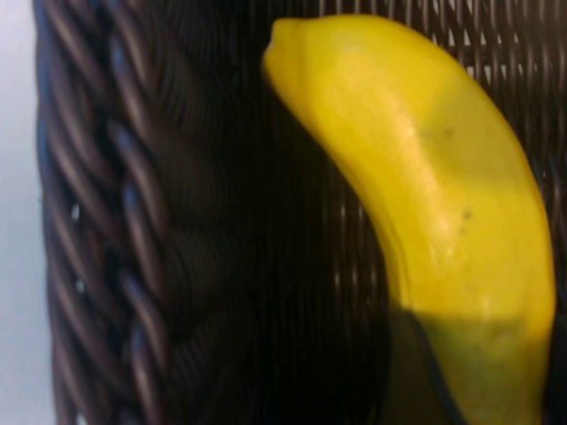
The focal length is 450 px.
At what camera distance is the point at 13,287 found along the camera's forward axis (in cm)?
12.7

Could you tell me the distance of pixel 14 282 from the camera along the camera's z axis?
0.127m

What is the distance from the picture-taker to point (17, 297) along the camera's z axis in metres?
0.127

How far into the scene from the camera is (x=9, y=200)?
0.421 feet

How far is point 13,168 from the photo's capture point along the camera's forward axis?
5.10 inches

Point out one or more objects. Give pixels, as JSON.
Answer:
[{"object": "banana", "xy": [425, 159]}]

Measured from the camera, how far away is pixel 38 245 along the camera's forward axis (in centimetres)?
13.0

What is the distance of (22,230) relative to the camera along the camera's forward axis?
0.423ft

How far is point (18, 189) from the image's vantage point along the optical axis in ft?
0.424
